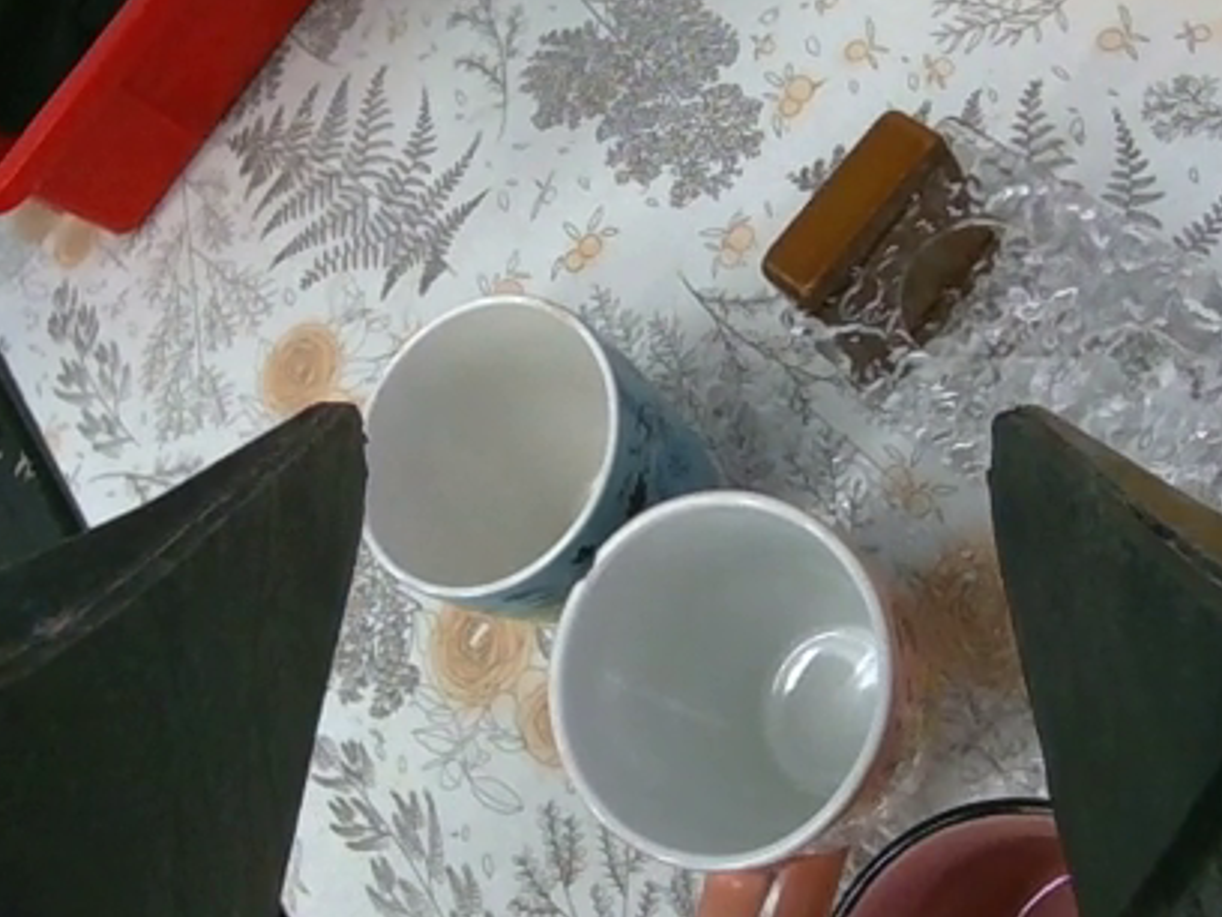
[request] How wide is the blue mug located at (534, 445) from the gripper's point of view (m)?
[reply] Somewhere near 0.085 m.
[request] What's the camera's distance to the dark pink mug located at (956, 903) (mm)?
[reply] Depth: 274 mm.
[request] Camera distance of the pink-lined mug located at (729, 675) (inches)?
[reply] Maybe 14.3 in.
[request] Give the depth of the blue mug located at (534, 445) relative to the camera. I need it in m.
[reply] It's roughly 0.386 m from the lens.
